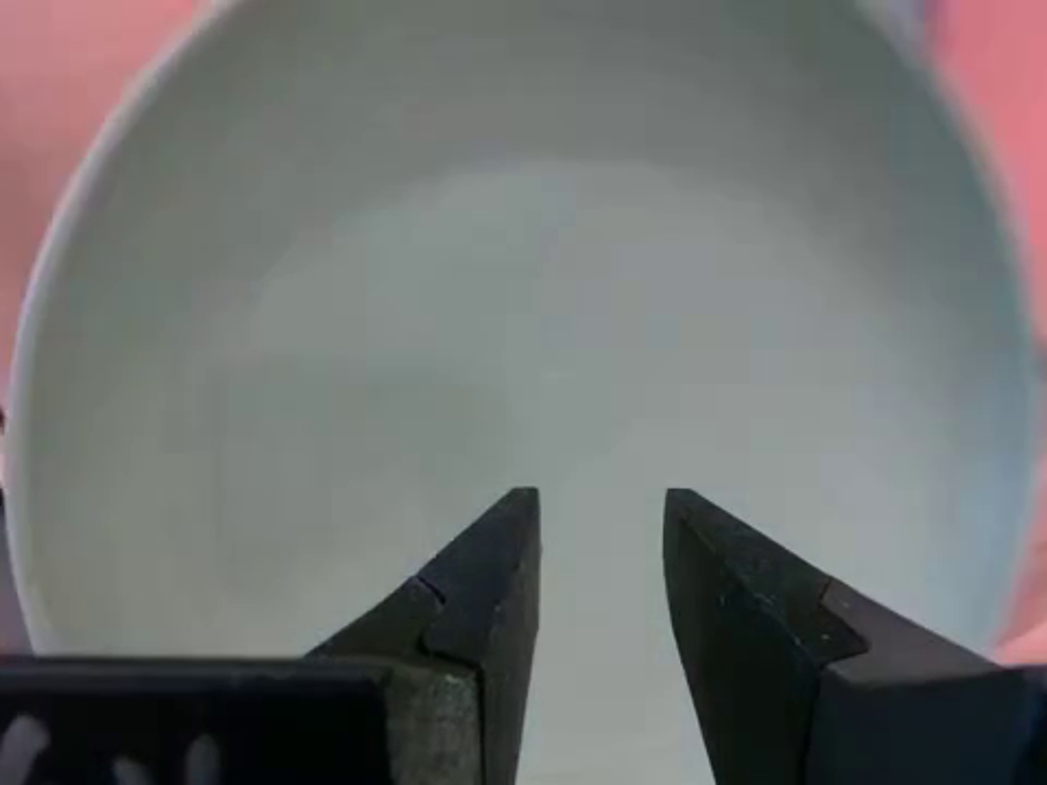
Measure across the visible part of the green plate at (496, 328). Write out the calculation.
Real span ≈ 19.5 cm
Edges: (11, 392), (1039, 392)
Span in the image = 1039 - 11 = 1028 px
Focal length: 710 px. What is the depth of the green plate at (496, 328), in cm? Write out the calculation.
Depth = focal length × real span / span in the image = 710 × 19.5 / 1028 = 13.5 cm
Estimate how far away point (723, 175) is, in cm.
15.2
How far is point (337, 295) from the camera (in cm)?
13.5
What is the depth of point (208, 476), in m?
0.130
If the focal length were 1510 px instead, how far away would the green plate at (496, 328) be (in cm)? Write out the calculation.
Depth = focal length × real span / span in the image = 1510 × 19.5 / 1028 = 28.6 cm
